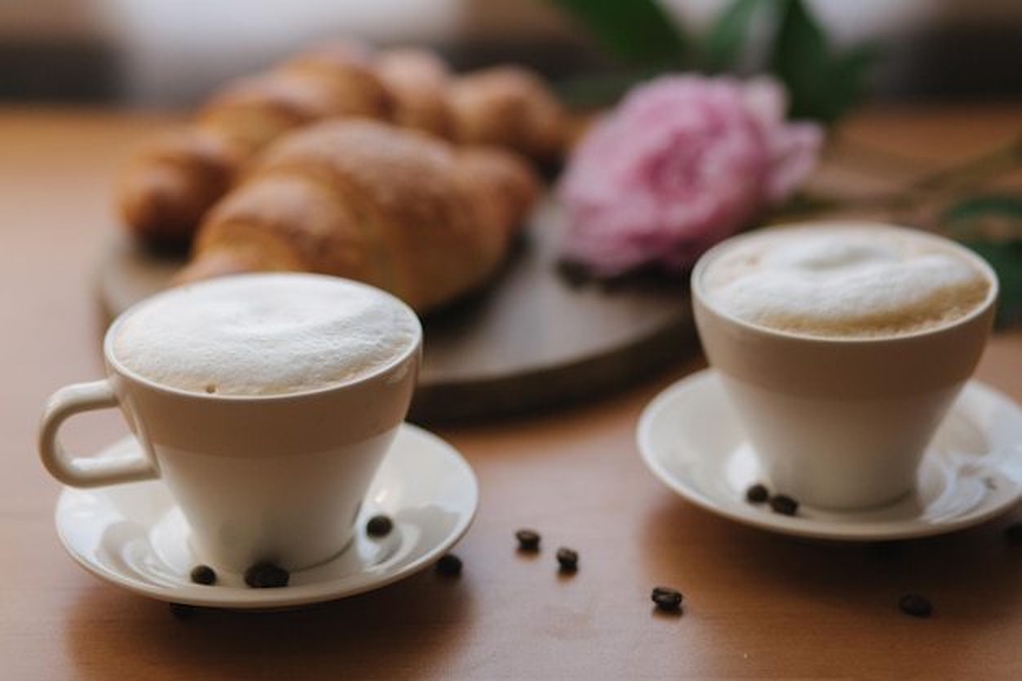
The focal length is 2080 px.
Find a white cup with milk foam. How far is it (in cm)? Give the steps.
Pixel: (252, 410)
Edge pixels: (39, 449), (415, 378)
Size in pixels = √((415 - 39)² + (449 - 378)²) = 383 px
Actual size ≈ 11.2 cm
Distance = focal length · actual size / size in pixels = 2080 · 11.2 / 383 = 60.8 cm
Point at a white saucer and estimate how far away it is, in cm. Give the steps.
Pixel: (369, 562)
Edge pixels: (69, 552), (474, 513)
Size in pixels = √((474 - 69)² + (552 - 513)²) = 407 px
Actual size ≈ 12.6 cm
Distance = focal length · actual size / size in pixels = 2080 · 12.6 / 407 = 64.4 cm
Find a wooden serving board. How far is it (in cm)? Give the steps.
Pixel: (500, 330)
Edge pixels: (98, 286), (691, 345)
Size in pixels = √((691 - 98)² + (345 - 286)²) = 596 px
Actual size ≈ 23.1 cm
Distance = focal length · actual size / size in pixels = 2080 · 23.1 / 596 = 80.6 cm
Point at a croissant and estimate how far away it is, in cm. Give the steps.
Pixel: (322, 95)
Edge pixels: (119, 173), (537, 79)
Size in pixels = √((537 - 119)² + (173 - 79)²) = 428 px
Actual size ≈ 19.7 cm
Distance = focal length · actual size / size in pixels = 2080 · 19.7 / 428 = 95.7 cm
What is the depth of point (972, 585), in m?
0.638
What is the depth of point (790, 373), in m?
0.633
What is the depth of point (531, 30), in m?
1.178
